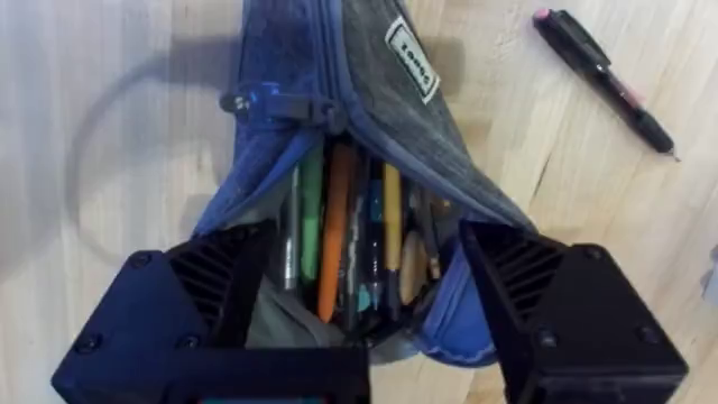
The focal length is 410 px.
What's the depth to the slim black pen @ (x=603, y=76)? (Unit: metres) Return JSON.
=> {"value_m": 0.242}
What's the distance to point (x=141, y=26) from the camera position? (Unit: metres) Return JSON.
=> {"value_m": 0.202}
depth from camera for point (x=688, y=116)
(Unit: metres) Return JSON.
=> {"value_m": 0.268}
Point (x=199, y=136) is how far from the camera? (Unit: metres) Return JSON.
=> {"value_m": 0.226}
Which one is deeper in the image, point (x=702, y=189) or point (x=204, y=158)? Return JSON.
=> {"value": "point (x=702, y=189)"}
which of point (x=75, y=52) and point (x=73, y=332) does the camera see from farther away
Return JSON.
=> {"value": "point (x=73, y=332)"}
